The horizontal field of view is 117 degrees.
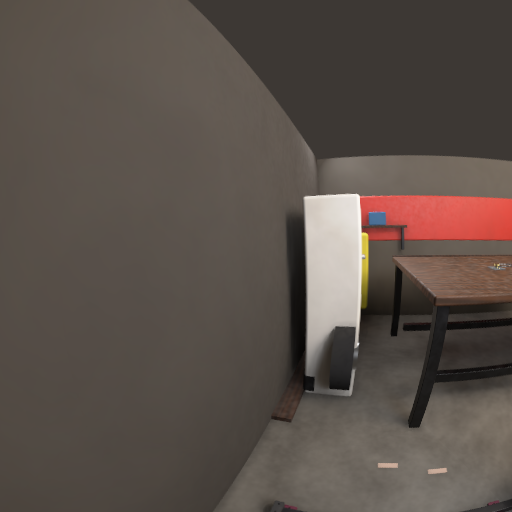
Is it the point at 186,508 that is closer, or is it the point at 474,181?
the point at 186,508

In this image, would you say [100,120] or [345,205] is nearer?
[100,120]

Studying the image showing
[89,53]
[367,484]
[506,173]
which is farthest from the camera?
[506,173]

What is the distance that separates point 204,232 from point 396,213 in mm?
2572

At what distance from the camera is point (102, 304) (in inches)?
15.36

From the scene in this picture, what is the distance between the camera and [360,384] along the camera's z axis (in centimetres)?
148.5

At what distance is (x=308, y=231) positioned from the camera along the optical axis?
4.451 feet

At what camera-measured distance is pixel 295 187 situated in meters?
1.729

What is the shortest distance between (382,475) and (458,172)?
3038 millimetres

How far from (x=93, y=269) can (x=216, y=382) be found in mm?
554

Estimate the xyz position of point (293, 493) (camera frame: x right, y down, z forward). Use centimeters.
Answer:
(15.8, 100.2, 71.6)

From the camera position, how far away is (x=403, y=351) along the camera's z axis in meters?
1.815

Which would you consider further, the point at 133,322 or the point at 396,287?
the point at 396,287

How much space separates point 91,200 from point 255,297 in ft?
2.570

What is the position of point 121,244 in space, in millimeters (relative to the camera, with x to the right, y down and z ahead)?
(-258, -22, 436)

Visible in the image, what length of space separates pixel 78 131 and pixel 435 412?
6.269 feet

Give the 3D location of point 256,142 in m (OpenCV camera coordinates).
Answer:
(0.002, -0.516, 1.065)

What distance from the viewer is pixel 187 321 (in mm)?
624

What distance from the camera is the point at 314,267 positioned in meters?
1.367

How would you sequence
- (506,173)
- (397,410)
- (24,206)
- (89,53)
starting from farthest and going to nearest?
(506,173) → (397,410) → (89,53) → (24,206)

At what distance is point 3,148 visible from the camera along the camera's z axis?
202 mm

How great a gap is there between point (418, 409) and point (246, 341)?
3.269 ft

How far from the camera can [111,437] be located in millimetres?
354
